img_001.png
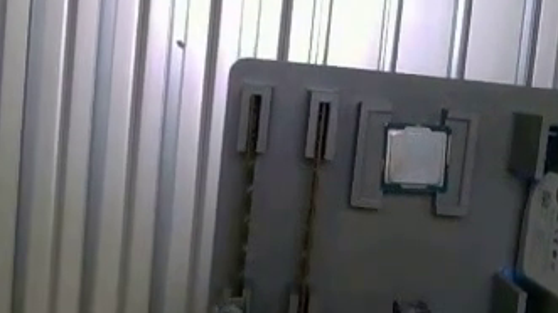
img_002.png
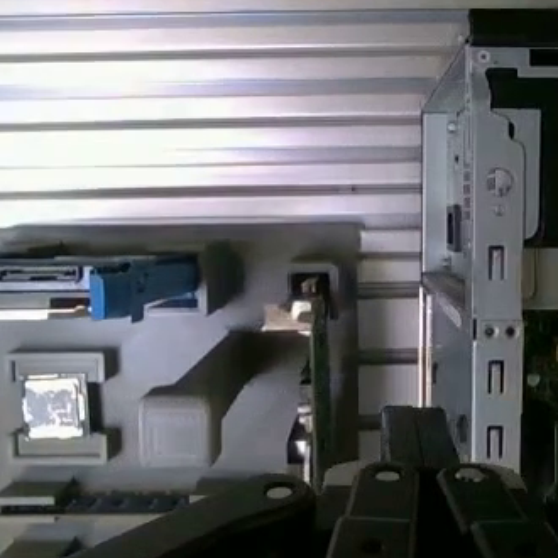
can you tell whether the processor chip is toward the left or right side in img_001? right
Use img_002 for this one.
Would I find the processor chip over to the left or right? left
